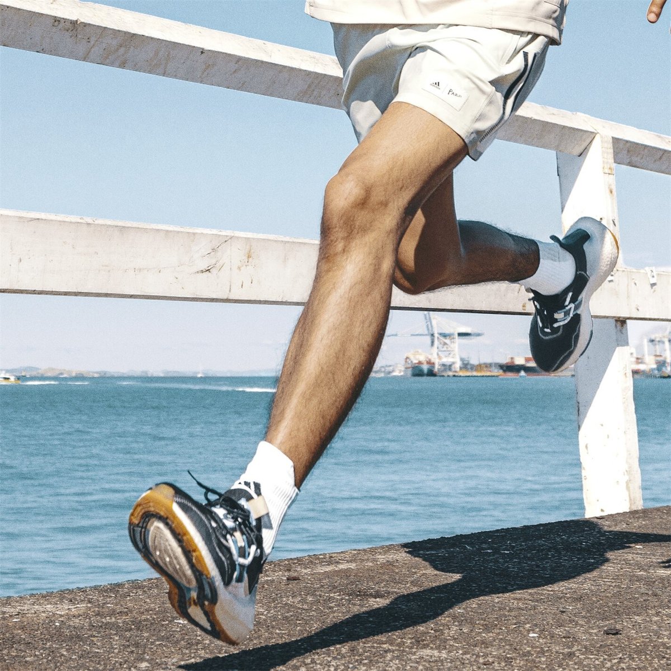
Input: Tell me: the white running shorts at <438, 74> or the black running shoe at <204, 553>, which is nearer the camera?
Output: The black running shoe, it seems.
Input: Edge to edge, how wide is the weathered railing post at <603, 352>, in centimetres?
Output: About 12.9 centimetres, judging by the image.
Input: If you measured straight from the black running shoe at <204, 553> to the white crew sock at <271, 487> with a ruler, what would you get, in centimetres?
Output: approx 16.1 centimetres
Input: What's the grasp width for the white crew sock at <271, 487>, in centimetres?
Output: Around 9.0 centimetres, I'd say.
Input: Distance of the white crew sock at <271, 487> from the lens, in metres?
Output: I'd say 1.830 metres.
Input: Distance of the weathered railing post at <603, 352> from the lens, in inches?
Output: 142.0 inches from the camera.
